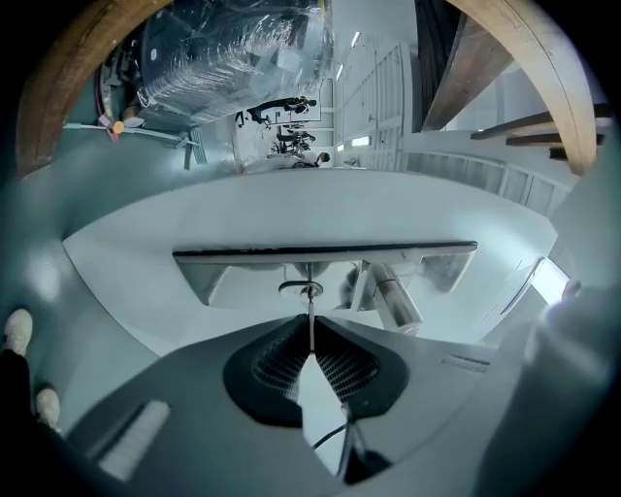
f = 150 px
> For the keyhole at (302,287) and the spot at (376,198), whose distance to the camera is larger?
keyhole at (302,287)
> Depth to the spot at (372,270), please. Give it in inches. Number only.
5.0
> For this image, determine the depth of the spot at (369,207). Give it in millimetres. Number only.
102
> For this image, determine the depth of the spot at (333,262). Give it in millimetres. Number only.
114
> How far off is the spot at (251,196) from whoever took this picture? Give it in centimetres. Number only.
9.8
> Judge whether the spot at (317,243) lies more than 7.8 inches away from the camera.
No
